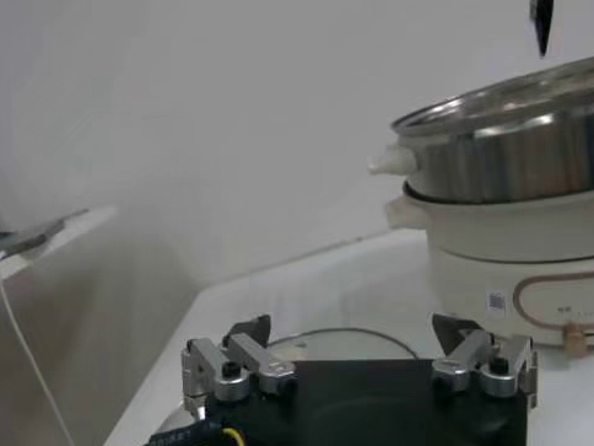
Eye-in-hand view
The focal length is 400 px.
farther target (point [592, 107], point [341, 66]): point [341, 66]
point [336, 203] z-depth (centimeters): 76.3
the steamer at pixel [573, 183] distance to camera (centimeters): 27.5
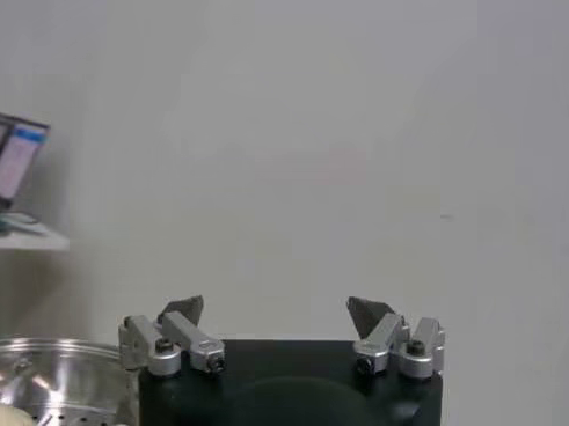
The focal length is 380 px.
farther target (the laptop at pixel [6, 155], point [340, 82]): laptop at pixel [6, 155]
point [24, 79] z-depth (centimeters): 119.6
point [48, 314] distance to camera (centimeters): 99.9
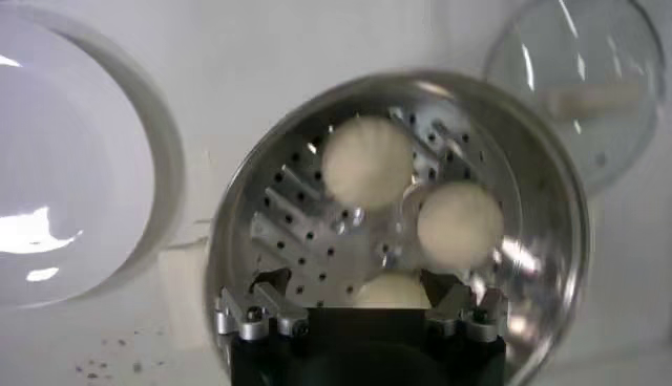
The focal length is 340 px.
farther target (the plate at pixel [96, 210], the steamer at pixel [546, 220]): plate
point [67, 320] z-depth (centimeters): 43.2
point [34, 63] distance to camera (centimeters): 36.1
